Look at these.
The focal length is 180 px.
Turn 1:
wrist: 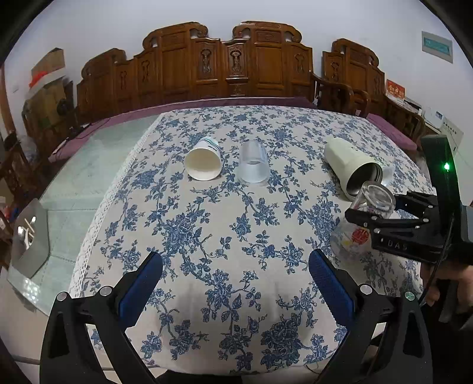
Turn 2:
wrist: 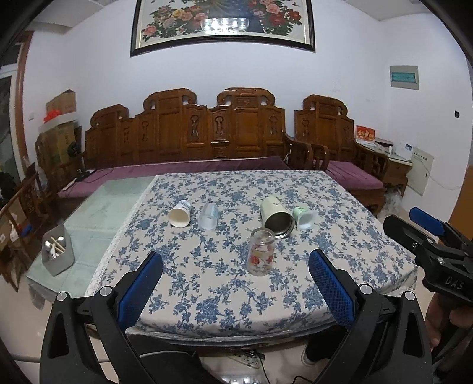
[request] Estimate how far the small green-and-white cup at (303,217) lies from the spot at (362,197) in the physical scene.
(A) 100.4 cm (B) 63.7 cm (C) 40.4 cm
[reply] A
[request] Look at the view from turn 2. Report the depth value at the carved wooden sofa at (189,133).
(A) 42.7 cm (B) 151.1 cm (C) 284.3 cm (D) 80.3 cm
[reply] B
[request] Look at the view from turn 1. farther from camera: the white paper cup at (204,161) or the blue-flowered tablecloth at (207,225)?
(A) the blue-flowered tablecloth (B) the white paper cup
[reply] B
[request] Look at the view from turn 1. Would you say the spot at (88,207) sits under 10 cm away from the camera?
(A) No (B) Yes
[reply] A
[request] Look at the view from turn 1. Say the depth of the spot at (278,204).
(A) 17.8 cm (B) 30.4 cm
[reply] B
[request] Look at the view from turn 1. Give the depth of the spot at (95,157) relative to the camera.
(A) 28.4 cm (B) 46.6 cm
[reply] B
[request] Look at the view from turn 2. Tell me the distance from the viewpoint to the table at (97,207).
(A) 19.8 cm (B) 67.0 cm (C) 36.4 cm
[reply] B
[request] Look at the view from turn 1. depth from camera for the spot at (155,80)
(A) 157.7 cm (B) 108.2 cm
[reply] B
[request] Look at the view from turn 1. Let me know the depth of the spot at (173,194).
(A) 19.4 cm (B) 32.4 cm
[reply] B
